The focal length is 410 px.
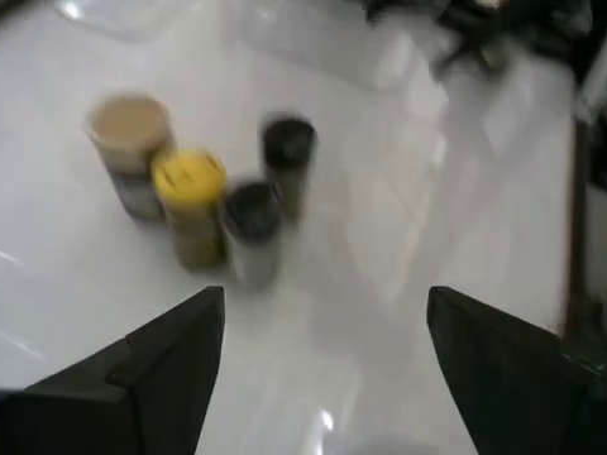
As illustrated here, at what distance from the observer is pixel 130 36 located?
0.532m

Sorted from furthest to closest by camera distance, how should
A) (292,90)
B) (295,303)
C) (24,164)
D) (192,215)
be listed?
(292,90), (24,164), (295,303), (192,215)

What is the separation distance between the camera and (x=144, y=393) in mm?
61

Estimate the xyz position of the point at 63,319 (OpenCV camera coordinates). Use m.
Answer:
(-0.196, 0.075, 0.325)

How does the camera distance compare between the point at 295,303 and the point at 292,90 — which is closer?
the point at 295,303

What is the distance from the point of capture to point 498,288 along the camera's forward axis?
0.386 metres

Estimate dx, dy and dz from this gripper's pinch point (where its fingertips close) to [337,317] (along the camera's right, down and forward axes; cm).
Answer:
(2.2, 5.8, 24.4)

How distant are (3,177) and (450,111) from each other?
50.6 cm

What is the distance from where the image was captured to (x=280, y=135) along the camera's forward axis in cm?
31.5

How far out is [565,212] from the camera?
44.8 centimetres

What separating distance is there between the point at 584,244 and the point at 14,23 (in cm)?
73.3

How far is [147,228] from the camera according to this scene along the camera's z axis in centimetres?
37.5

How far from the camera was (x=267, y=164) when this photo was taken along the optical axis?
0.321 metres

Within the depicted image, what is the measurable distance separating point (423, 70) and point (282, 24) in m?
0.206

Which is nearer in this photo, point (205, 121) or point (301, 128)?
point (301, 128)

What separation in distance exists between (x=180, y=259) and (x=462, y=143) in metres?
0.349

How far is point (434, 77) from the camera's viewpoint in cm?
55.1

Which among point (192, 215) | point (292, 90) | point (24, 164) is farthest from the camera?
point (292, 90)

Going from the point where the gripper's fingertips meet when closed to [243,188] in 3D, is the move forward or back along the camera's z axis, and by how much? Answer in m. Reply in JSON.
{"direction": "forward", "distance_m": 0.174}

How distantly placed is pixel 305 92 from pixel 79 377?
0.487 metres

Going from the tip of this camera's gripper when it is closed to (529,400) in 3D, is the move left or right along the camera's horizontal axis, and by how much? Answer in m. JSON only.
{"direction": "right", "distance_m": 0.031}

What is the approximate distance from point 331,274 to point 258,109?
0.226m

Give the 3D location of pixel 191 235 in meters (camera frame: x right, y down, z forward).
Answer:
(-0.085, 0.006, 0.306)

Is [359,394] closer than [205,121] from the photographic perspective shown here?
Yes

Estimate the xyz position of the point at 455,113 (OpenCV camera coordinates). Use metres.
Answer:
(0.190, -0.143, 0.517)

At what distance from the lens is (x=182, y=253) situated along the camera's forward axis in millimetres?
334

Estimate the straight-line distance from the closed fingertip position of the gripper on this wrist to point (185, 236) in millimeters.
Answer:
222
